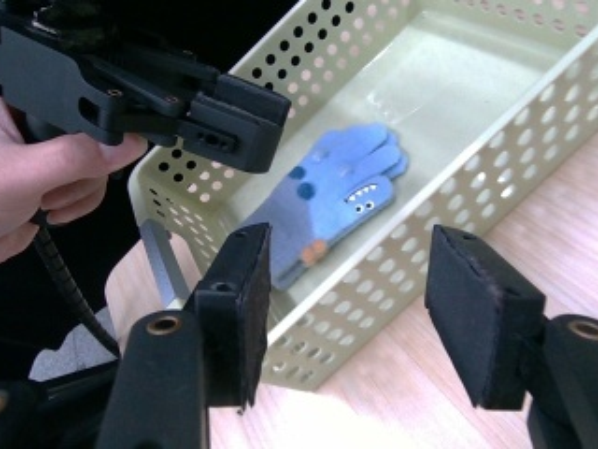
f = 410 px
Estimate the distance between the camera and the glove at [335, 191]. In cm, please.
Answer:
27.9
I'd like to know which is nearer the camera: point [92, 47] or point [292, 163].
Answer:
point [92, 47]
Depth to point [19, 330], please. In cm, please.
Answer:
128.6
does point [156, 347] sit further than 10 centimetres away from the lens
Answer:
No
